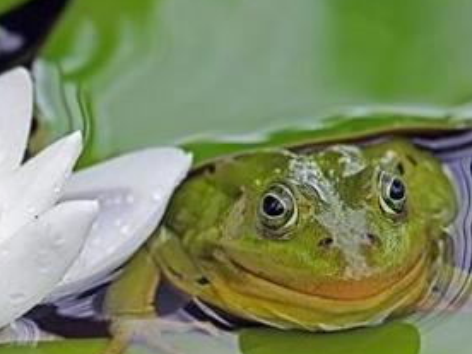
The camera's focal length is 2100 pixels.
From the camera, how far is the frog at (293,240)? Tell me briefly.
Measured from the camera, the frog at (293,240) is 0.284 metres away.
